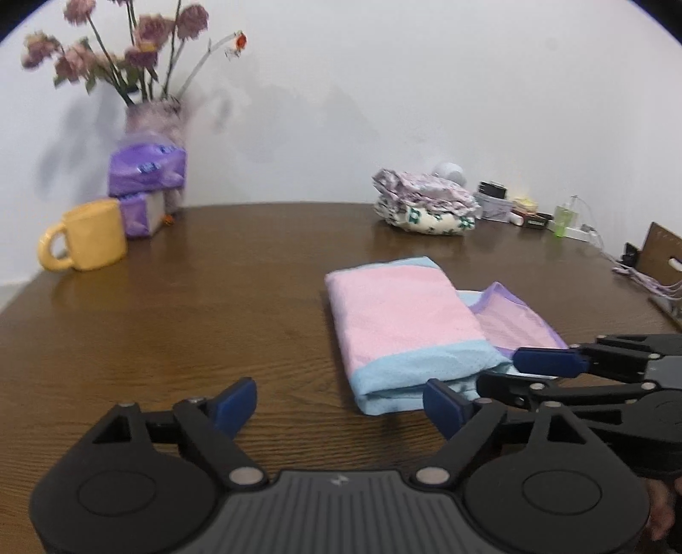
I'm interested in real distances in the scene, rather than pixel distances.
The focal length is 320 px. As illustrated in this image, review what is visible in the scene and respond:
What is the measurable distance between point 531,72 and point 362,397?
104.6cm

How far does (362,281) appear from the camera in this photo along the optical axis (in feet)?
0.877

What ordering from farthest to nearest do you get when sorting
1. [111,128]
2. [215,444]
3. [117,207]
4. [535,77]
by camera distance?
[535,77] → [111,128] → [117,207] → [215,444]

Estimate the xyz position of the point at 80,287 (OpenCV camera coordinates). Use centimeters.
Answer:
(-31.4, -2.5, 28.6)

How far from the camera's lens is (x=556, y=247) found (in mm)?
624

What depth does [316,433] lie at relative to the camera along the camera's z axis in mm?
174

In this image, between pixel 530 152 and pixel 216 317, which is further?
pixel 530 152

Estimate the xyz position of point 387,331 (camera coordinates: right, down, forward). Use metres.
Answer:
(0.031, 0.015, 0.210)

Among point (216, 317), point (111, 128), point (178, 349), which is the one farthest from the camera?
point (111, 128)

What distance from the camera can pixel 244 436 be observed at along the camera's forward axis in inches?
6.51

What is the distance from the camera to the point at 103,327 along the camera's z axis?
0.231m

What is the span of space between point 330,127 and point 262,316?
549mm

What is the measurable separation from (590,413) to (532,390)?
0.042 metres

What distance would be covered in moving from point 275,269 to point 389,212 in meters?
0.264

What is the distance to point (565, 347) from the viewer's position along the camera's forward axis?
263 millimetres

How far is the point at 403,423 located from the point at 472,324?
93mm

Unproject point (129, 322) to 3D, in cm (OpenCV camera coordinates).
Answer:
(-19.3, 1.3, 24.3)

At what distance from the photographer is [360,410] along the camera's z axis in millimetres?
192

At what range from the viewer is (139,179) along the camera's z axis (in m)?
0.384

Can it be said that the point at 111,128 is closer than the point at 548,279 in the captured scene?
No

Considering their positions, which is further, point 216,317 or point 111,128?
point 111,128

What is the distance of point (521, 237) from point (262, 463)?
720 mm

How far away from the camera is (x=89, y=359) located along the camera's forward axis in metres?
0.194
